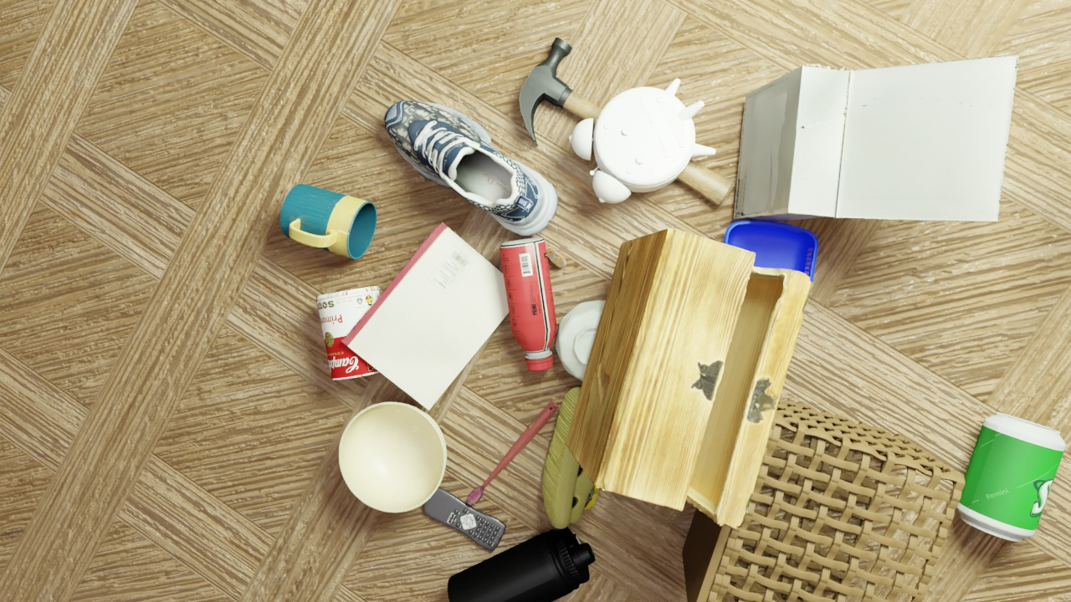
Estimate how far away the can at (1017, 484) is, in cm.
94.3
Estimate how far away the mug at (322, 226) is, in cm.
104.7
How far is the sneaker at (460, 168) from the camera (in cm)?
99.8
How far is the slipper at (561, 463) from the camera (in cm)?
103.4
